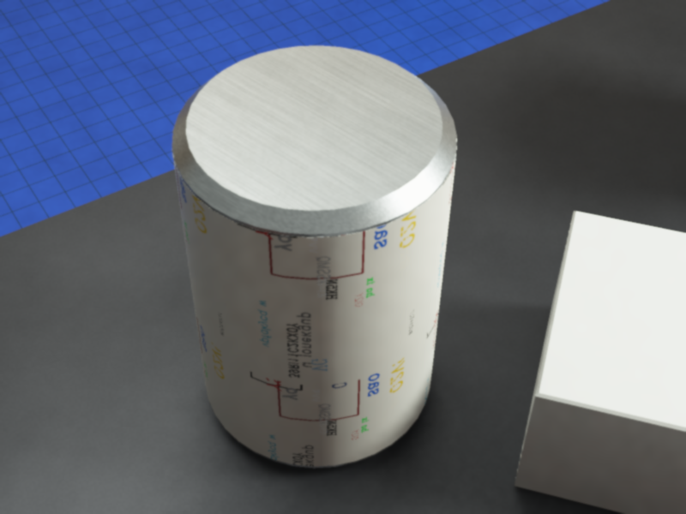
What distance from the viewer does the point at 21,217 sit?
1407mm

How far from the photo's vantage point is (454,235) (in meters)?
0.40

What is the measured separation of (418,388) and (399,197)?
0.09 meters

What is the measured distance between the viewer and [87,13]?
1730 millimetres

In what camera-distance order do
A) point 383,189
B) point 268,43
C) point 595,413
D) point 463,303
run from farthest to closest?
point 268,43 > point 463,303 > point 595,413 > point 383,189

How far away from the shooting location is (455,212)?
41.1cm

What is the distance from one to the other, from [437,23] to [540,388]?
58.46 inches

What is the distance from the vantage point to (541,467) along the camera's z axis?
0.32 meters

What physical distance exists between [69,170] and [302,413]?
1.23 m

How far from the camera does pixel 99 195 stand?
4.713 feet

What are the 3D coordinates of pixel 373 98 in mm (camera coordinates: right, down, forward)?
(8, -42, 282)

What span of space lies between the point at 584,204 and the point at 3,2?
1.53 meters

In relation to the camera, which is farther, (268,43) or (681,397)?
(268,43)

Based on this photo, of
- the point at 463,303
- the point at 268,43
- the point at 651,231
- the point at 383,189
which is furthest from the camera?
the point at 268,43

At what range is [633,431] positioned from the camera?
0.29 meters

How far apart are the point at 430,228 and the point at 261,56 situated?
0.226 feet

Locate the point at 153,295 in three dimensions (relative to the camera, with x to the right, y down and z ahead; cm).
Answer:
(-6.7, 1.4, 38.0)

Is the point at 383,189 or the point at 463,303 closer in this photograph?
the point at 383,189

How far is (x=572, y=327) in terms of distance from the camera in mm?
310

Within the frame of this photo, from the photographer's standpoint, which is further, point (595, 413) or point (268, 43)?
point (268, 43)

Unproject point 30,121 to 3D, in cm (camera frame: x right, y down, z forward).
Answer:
(-45.0, -19.6, 154.2)

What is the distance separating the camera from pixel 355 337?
11.18 inches

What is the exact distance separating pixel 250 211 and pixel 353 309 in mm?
40
